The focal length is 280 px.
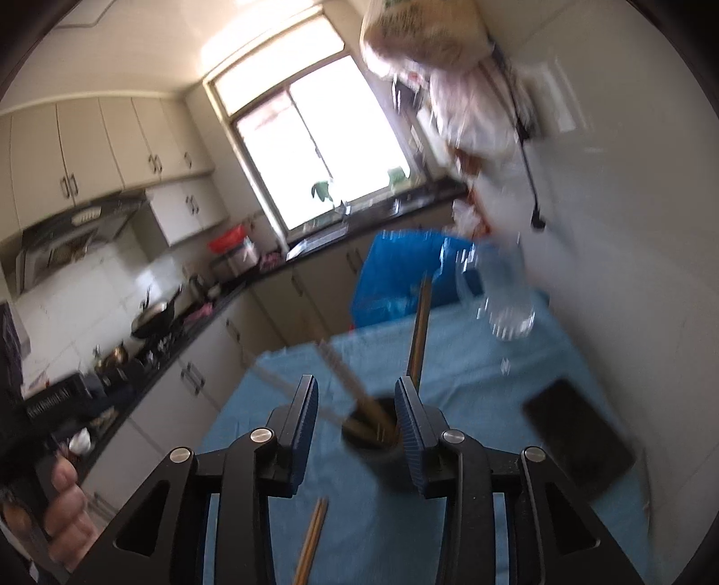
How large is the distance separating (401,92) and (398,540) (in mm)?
1558

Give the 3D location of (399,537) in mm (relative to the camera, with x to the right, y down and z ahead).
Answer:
(47, 237, 216)

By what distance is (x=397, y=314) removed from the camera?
80.1cm

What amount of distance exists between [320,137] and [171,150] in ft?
3.700

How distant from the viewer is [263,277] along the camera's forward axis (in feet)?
5.489

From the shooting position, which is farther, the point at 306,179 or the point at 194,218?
the point at 306,179

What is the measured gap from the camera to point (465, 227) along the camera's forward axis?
1081 mm

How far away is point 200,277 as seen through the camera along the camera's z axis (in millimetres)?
1799

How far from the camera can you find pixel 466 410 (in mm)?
329

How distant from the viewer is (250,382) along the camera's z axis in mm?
637

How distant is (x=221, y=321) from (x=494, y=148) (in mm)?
1470

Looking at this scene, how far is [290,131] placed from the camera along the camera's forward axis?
1.764 metres

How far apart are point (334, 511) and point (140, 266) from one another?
194.5 cm

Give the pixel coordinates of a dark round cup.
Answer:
(370, 448)

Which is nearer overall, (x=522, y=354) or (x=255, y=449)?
(x=255, y=449)

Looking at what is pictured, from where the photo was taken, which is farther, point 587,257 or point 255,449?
point 587,257

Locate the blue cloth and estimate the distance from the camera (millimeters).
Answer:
(472, 387), 356 millimeters

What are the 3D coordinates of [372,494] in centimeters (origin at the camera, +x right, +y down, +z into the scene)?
(2.2, 21.8, 27.8)

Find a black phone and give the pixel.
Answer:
(580,446)

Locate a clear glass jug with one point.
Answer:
(506, 293)

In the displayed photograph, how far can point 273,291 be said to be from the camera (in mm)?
1711
